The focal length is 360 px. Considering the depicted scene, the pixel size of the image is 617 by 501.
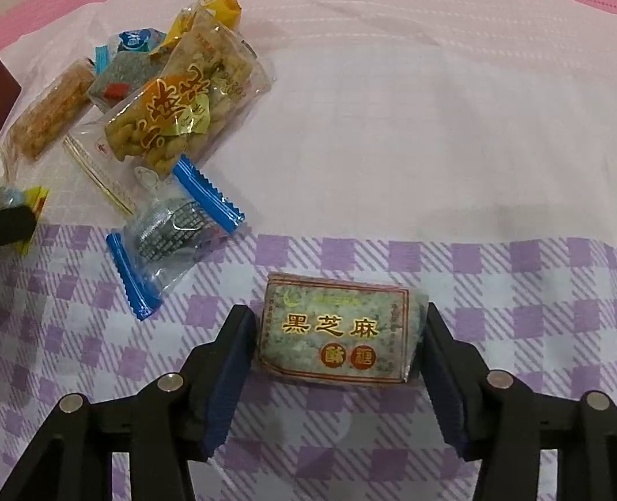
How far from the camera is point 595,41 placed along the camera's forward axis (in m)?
0.169

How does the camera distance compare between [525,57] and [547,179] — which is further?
[525,57]

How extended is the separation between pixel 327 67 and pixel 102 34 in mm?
202

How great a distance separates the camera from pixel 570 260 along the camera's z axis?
4.74 inches

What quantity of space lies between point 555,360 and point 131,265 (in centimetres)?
16.8

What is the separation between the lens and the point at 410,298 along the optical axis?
105 mm

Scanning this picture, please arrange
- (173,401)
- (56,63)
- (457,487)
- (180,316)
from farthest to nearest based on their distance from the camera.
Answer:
(56,63), (180,316), (457,487), (173,401)

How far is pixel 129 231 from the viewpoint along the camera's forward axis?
130 mm

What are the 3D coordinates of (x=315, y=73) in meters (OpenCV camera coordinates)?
(0.003, -0.091, 0.168)

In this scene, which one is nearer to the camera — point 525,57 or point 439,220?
point 439,220

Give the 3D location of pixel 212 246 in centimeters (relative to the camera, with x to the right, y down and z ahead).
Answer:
(-3.8, -0.1, 13.6)

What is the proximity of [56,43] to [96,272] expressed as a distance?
258 mm

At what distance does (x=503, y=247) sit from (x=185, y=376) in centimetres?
12.2

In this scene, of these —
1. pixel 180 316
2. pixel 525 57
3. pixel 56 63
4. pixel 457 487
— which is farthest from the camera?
pixel 56 63

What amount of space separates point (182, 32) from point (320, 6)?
0.336ft

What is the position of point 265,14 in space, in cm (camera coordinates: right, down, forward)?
(-3.1, -15.4, 19.4)

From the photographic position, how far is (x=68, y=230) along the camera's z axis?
0.150m

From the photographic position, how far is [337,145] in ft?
0.494

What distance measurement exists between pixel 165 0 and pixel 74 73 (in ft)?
0.353

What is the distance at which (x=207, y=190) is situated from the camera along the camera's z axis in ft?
0.414

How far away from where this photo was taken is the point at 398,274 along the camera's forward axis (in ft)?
0.418

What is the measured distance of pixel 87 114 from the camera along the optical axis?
0.179 metres

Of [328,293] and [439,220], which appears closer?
[328,293]
